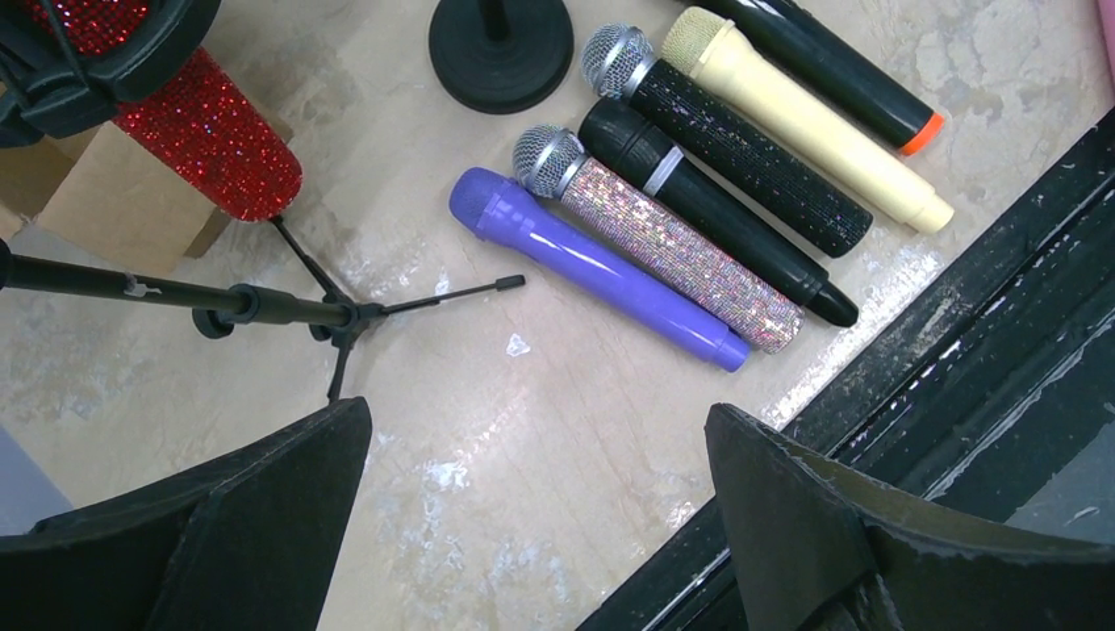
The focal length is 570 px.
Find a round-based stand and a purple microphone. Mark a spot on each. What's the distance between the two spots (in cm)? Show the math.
Round-based stand: pixel (501, 42), depth ≈ 41.7 cm
Purple microphone: pixel (493, 207), depth ≈ 38.4 cm
Difference in the image plane ≈ 12.8 cm
Depth difference = 41.7 - 38.4 = 3.3 cm
Straight-line distance = √(difference in the image plane² + depth difference²) = √(12.8² + 3.3²) = 13.2 cm
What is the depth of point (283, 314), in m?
0.30
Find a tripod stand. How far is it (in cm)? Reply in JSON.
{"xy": [338, 318], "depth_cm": 37.2}
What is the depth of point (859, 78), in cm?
38.7
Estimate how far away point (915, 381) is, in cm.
40.8
